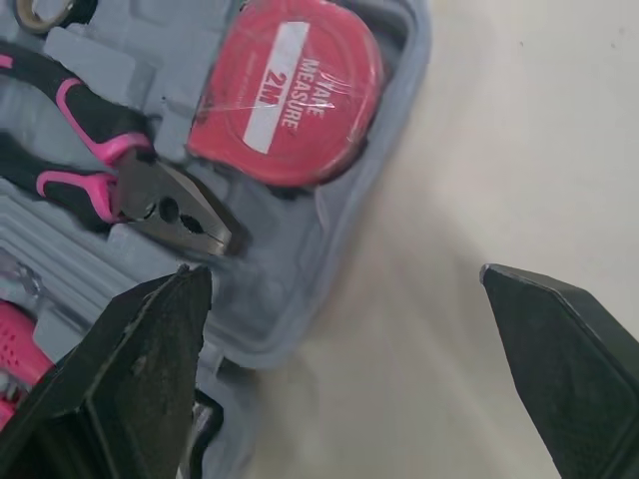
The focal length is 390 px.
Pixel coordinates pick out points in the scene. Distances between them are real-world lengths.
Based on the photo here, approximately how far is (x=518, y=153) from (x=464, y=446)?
84 millimetres

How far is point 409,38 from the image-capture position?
0.109m

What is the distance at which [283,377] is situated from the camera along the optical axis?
13.2 cm

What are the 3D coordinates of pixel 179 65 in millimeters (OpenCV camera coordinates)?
(-55, -67, 149)

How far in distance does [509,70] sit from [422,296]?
0.232 feet

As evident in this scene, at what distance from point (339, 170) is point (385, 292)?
0.040m

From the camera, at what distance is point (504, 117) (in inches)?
4.43

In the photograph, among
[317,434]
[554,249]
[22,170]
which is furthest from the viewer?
[22,170]

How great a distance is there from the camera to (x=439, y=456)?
0.112 m

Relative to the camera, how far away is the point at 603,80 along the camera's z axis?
0.345 ft

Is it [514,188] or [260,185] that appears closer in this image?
[514,188]

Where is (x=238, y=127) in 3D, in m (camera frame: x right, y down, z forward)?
(-0.026, -0.036, 0.123)

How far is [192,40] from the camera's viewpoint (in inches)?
5.77

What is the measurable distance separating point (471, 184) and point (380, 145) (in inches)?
1.16

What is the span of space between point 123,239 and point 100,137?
0.039 m

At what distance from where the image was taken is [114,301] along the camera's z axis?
0.071m

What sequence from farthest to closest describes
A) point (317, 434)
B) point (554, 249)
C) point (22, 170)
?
point (22, 170), point (317, 434), point (554, 249)

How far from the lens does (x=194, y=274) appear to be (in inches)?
3.60

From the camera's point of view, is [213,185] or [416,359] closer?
[416,359]

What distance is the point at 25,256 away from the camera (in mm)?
169

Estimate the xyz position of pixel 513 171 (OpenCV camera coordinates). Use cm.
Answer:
(5.5, -2.0, 11.1)

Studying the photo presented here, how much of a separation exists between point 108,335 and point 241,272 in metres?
0.072
